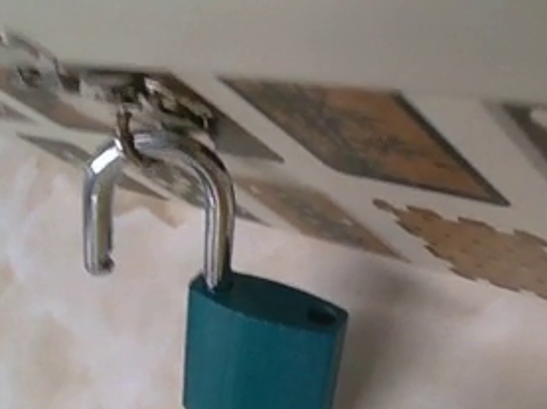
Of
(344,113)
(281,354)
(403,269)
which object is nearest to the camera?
(344,113)

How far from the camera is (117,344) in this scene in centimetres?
18.2

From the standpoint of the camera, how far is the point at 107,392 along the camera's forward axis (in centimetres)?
17.6

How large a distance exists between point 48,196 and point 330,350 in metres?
0.138

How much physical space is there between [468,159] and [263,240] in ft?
0.311

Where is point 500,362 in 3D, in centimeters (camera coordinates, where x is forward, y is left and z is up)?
(11.6, -3.5, -2.5)

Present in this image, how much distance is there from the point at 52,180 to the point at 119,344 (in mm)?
72

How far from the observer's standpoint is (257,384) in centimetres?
11.5

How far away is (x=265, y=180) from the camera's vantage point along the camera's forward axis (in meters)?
0.121

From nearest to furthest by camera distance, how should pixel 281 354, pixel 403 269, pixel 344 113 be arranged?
1. pixel 344 113
2. pixel 281 354
3. pixel 403 269

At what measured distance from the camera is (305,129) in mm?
87

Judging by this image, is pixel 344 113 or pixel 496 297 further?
pixel 496 297

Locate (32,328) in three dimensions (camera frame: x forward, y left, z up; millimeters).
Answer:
(207, 61, -32)

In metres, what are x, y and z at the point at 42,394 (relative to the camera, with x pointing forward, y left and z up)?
(0.192, 0.054, -0.045)

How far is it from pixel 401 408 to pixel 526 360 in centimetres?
2.3

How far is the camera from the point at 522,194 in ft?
0.248

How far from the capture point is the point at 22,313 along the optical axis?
0.702ft

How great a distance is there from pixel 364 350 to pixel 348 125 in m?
0.065

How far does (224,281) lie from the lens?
4.68 inches

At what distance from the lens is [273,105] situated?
0.276 ft

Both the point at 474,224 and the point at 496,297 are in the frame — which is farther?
the point at 496,297

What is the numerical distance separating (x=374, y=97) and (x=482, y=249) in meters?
0.040
